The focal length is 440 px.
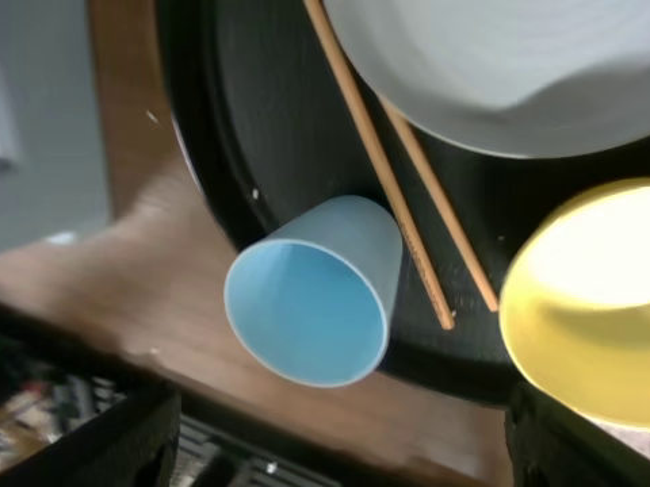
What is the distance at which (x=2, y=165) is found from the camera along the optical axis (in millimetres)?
250

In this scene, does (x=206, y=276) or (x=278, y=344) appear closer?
(x=278, y=344)

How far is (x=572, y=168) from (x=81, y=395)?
1.501 ft

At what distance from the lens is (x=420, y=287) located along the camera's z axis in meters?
0.265

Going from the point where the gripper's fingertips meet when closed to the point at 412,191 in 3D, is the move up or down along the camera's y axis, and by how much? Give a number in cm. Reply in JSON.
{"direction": "up", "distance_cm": 6.3}

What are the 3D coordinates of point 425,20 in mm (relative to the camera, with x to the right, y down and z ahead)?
(46, -102, 198)

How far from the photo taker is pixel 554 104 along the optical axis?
19.5 centimetres

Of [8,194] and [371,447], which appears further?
[371,447]

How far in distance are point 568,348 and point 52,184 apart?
0.317 meters

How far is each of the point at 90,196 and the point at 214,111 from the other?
0.118m

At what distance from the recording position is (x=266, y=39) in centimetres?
23.1

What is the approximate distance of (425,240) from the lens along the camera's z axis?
9.80 inches

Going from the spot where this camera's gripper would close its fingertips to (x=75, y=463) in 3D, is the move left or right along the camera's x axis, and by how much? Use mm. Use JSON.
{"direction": "left", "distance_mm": 38}

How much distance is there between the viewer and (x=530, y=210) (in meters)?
0.220

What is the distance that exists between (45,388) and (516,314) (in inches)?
18.00

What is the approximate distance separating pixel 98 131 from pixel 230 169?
10.2 cm

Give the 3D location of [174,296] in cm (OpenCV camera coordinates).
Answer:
(-12.0, 4.3, 35.4)

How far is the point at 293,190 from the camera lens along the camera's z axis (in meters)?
0.267

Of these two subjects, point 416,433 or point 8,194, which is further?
point 416,433

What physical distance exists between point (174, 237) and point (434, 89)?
21.1 cm

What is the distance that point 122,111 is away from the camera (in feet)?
0.952

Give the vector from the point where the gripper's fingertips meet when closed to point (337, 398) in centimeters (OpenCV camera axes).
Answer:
(0.7, 8.5, 24.4)

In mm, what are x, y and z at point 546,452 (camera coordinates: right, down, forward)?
(39, 37, 75)

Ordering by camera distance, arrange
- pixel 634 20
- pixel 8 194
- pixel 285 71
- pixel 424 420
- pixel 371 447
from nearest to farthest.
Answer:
pixel 634 20
pixel 285 71
pixel 8 194
pixel 424 420
pixel 371 447

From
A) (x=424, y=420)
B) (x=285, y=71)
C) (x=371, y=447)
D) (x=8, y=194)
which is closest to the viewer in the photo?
(x=285, y=71)

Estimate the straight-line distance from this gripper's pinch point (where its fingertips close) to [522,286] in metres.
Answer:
0.154

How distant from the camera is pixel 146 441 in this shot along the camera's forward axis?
0.081 metres
